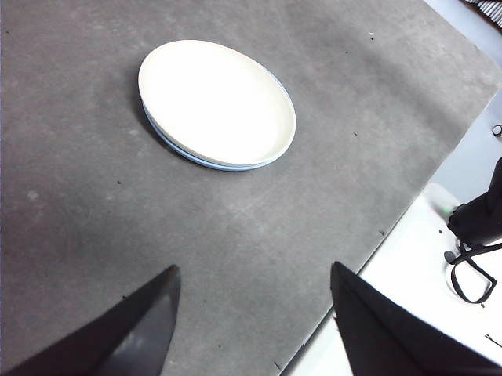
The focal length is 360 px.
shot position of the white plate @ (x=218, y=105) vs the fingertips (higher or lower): higher
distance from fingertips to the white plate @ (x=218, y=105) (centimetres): 38.5
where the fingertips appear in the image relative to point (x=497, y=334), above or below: above
